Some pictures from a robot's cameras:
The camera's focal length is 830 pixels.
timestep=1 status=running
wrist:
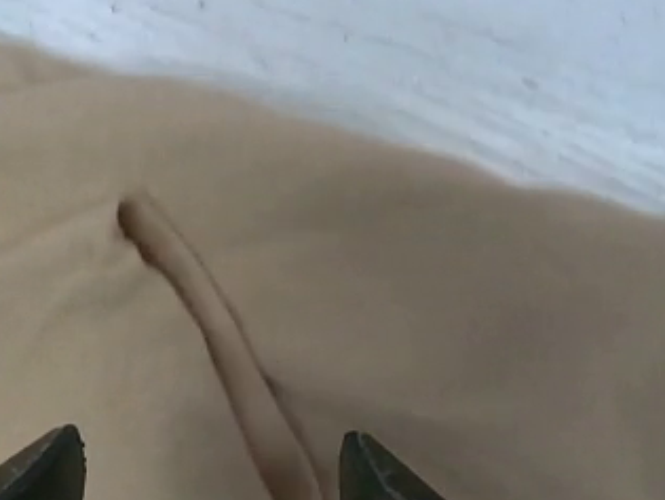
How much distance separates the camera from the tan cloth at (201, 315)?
215 mm
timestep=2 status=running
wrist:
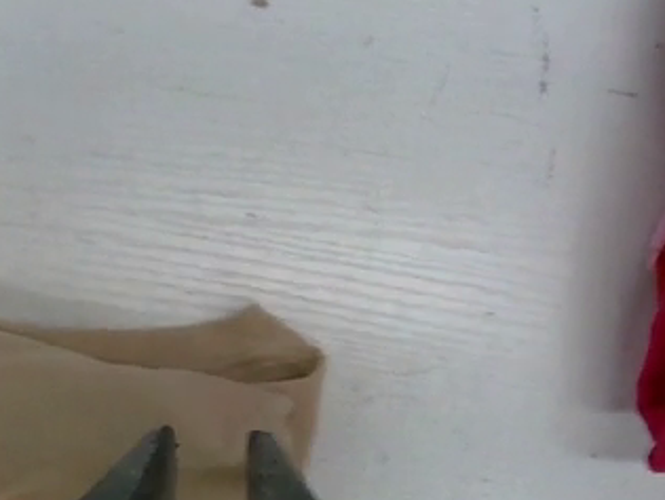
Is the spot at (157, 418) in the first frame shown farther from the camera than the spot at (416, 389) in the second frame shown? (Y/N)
N
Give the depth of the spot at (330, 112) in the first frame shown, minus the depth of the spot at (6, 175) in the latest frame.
-102 mm
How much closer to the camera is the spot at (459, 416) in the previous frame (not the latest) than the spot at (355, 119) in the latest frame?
127 mm
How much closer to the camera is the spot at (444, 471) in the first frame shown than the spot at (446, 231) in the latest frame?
126 mm
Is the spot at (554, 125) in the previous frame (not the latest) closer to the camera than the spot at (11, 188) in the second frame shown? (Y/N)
Y
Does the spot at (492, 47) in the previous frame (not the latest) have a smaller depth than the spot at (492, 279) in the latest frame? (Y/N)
Y
